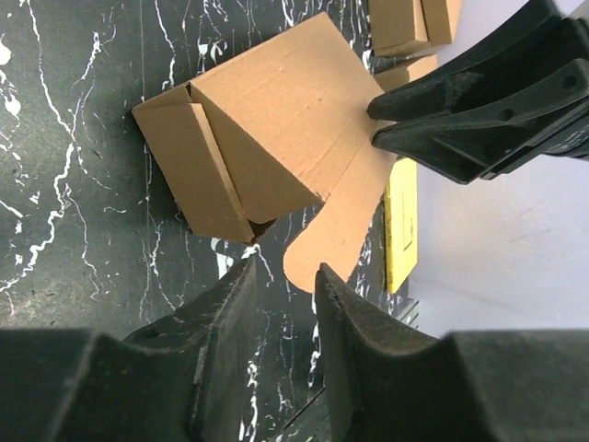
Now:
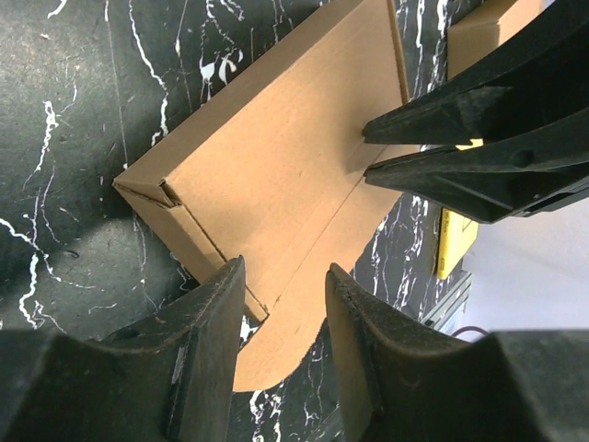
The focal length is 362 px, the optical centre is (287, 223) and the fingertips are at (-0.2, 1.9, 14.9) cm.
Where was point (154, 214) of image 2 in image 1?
[171, 121]
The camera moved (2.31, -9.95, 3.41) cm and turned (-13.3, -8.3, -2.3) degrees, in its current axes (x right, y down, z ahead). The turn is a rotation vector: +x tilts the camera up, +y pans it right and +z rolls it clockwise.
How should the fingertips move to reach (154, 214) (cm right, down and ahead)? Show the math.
Match in image 1: (171, 121)
Lens distortion: small
Without the rotation = (171, 121) rotated by (13.3, 8.3, 2.3) degrees = (224, 24)
Disparity in y = 24 − 214 = -190 px
Pixels from centre = 24 − 223 = -199 px
Depth = (focal length × move down − pixels from centre × move ahead) ÷ disparity = (362 × (-9.95) − (-199) × 3.41) ÷ (-190) = (-3601.9 − (-678.59)) ÷ (-190) = -2923.31 ÷ (-190) = 15.4 cm
Right of the camera = (x − centre x) × depth ÷ focal length = (154 − 287) × 15.4 ÷ 362 = -5.7 cm
Down from the camera = (y − centre y) × depth ÷ focal length = (214 − 223) × 15.4 ÷ 362 = -0.4 cm
Offset = (right, down, depth) − fingertips = (-5.7, -0.4, 15.4) − (-0.2, 1.9, 14.9) = (-5.5, -2.3, 0.5) cm
Would the fingertips close on that exact spot? no
